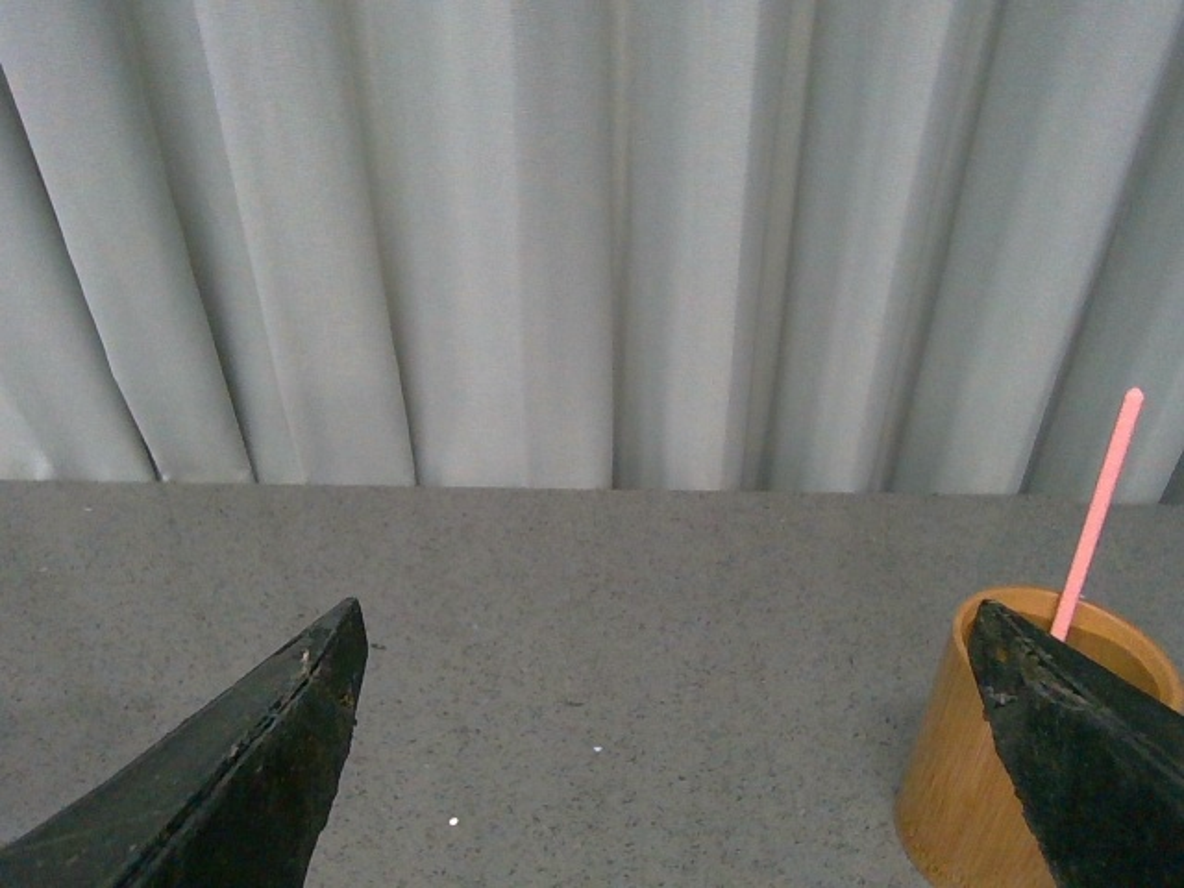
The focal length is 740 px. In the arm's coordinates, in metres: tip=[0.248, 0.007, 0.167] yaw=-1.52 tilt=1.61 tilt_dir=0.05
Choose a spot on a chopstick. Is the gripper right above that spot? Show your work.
Chopstick: pixel (1094, 517)
Going straight down, the gripper lands: below the image
Offset right in the image ≈ 0.208 m
Offset up in the image ≈ 0.191 m
Image right, in the arm's axes = (cos(yaw), sin(yaw)) = (cos(-1.52), sin(-1.52)) = (0.051, -0.999)
Image up, in the arm's axes = (-sin(yaw), cos(yaw)) = (0.999, 0.051)
Move = offset right * image right + offset up * image up = 0.208 * (0.051, -0.999) + 0.191 * (0.999, 0.051) = (0.201, -0.198) m
Target = tip + move = (0.248, 0.007) + (0.201, -0.198) = (0.449, -0.191) m
Length of the move = sqrt(0.201^2 + (-0.198)^2) = 0.282 m
Lined up (within 0.02 m)? 0.282 >= 0.02, so no
